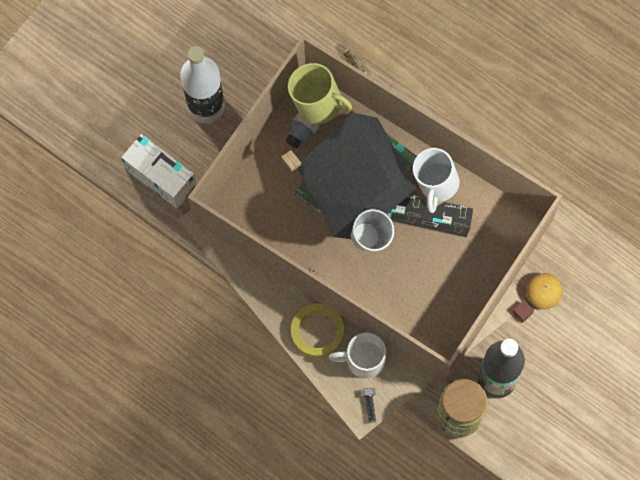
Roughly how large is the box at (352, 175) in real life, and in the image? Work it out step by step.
Actual size: about 18.9 cm
Edges: (313, 198), (396, 151)
Size in the image = sqrt((396 - 313)^2 + (198 - 151)^2) = 95 px
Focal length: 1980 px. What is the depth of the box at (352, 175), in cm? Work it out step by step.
Depth = focal length * actual size / size in the image = 1980 * 18.9 / 95 = 393.9 cm
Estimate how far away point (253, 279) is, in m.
3.956
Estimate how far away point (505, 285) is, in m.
3.829
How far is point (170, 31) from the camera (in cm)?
410.0
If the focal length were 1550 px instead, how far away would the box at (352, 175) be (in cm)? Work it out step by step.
Depth = focal length * actual size / size in the image = 1550 * 18.9 / 95 = 308.4 cm
